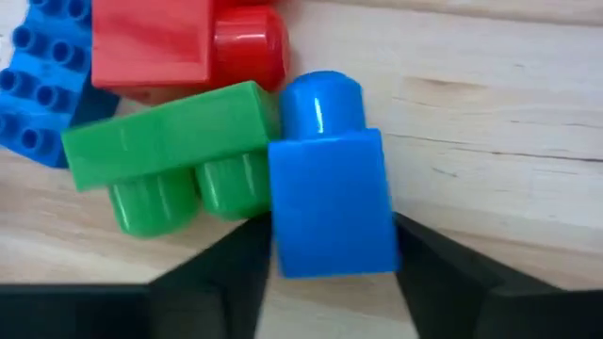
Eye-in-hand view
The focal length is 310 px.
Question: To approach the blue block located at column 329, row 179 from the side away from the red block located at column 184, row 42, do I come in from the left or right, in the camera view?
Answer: right

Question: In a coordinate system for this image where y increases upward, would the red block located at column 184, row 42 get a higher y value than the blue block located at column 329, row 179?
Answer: yes

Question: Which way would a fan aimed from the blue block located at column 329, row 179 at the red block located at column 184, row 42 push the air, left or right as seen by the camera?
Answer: left

